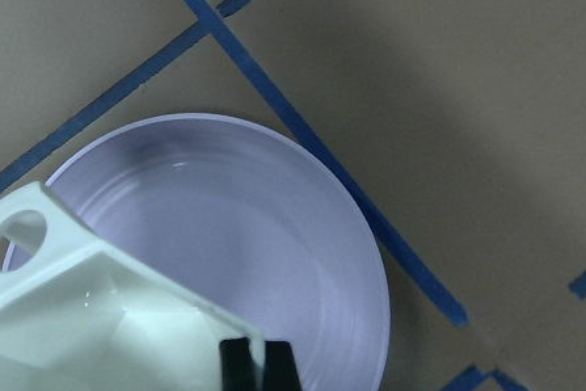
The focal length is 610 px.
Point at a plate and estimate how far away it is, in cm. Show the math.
Location: (249, 230)
Edges: (121, 128), (389, 339)
Span in pixels = sqrt((389 - 121)^2 + (339 - 128)^2) = 341 px
True span: about 17.3 cm
Depth = focal length * true span / span in pixels = 610 * 17.3 / 341 = 30.9 cm
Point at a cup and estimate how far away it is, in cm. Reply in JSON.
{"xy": [80, 348], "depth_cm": 19.9}
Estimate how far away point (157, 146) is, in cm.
33.2
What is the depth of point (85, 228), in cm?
19.8
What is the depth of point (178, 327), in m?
0.187
